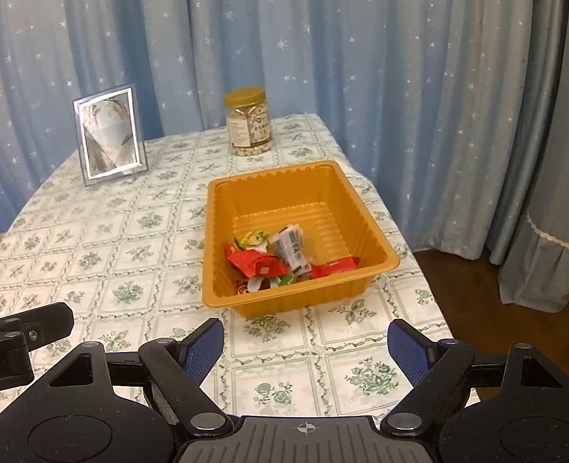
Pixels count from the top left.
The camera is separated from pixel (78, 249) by 0.539 m.
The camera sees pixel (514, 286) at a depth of 1.179 m.
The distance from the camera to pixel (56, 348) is 0.366 m.
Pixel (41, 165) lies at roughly 0.956 m from the camera.
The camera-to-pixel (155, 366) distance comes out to 0.078 m.
